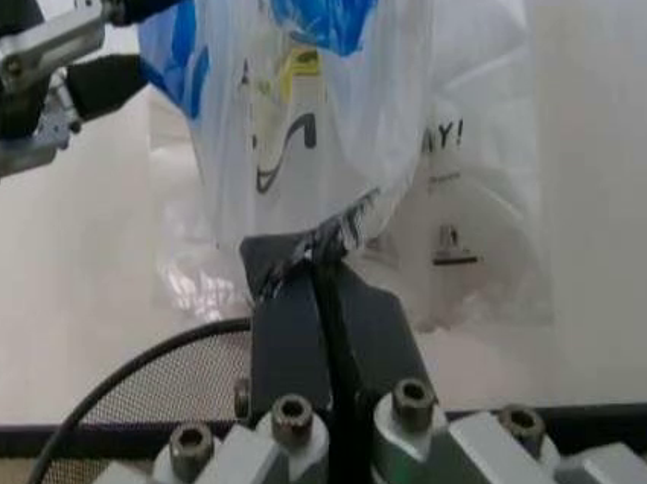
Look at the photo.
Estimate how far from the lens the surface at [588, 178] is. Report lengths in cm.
49.6 centimetres
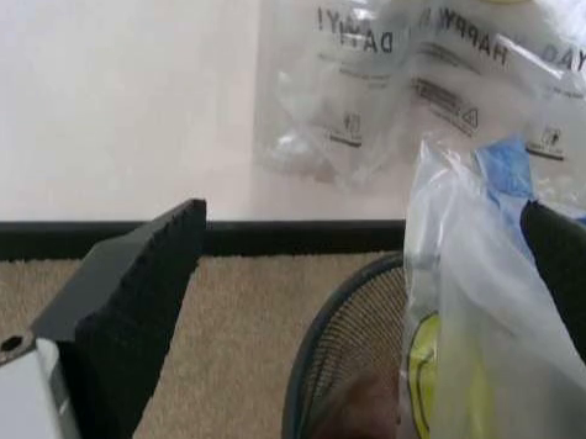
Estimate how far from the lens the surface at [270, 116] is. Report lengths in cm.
38.0 centimetres
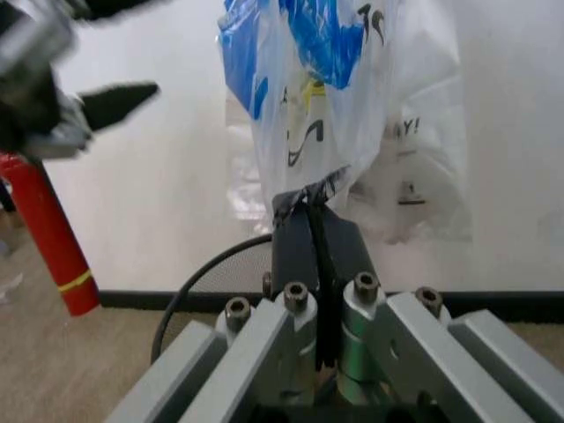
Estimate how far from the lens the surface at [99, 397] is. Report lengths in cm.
64.9 centimetres
